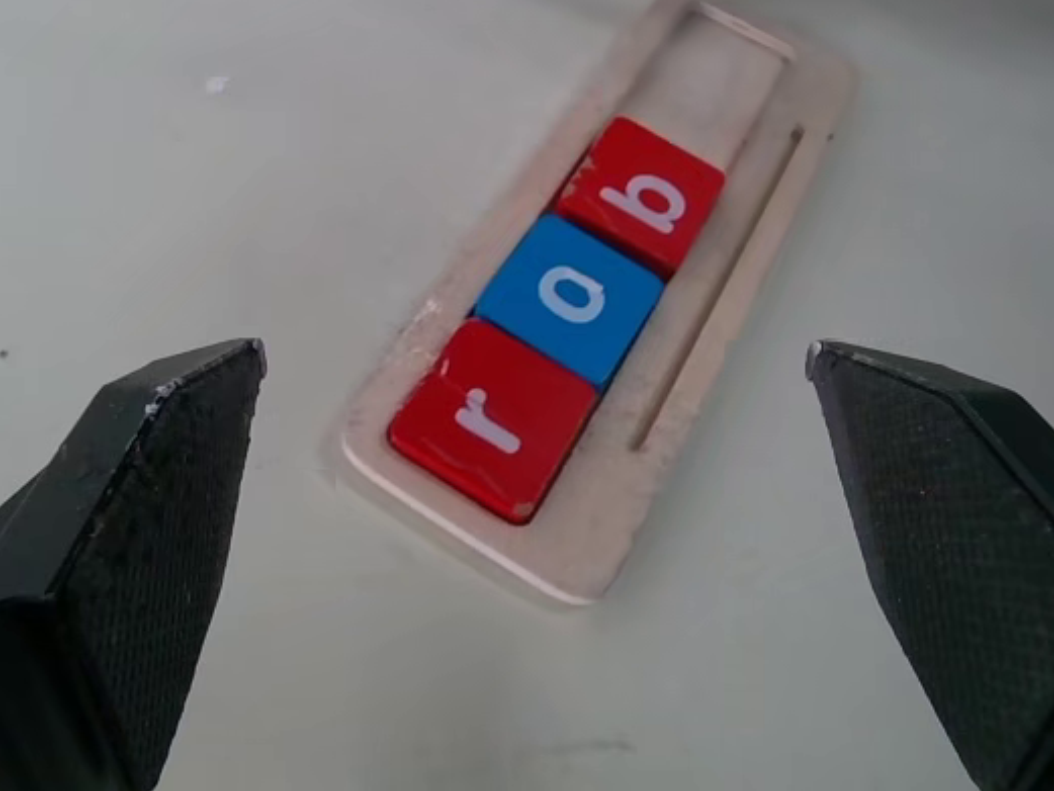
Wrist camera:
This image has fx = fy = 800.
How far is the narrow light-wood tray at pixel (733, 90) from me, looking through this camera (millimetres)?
209
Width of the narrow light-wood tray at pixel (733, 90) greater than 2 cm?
yep
